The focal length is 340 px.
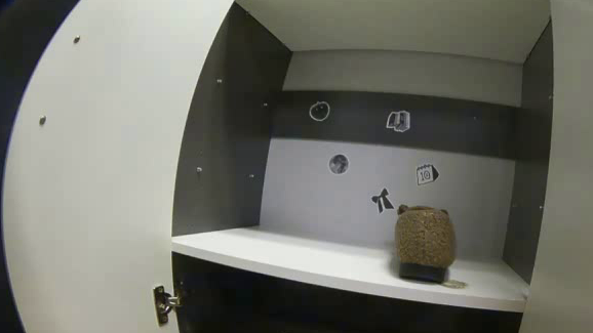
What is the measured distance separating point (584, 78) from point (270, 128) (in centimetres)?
59.1

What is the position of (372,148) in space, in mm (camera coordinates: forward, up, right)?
(615, 41, 145)

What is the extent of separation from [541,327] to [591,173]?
0.16m

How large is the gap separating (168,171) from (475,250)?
53.6 cm

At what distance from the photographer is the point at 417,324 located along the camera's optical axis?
510 millimetres

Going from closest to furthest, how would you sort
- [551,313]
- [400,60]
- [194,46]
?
[551,313]
[194,46]
[400,60]

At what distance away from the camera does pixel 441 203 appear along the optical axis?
54.4cm

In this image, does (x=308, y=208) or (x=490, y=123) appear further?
(x=308, y=208)

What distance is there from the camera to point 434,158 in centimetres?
56.2

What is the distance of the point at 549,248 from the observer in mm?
212

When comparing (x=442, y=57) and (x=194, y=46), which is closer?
(x=194, y=46)

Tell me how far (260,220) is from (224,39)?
420 mm

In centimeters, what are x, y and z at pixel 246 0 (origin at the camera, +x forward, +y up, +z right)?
(51.3, 33.5, -12.2)

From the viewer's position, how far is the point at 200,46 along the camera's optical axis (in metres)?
0.46

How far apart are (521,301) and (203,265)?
0.47m

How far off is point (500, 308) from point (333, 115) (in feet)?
1.69

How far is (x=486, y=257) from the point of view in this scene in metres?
0.48

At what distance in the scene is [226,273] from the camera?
22.27 inches

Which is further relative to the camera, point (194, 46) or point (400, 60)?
point (400, 60)

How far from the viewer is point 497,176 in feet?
1.66

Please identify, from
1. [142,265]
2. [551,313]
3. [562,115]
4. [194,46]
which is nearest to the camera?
[551,313]

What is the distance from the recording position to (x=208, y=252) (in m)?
0.41

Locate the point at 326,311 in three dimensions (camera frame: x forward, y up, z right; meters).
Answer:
(0.587, -0.322, 0.044)
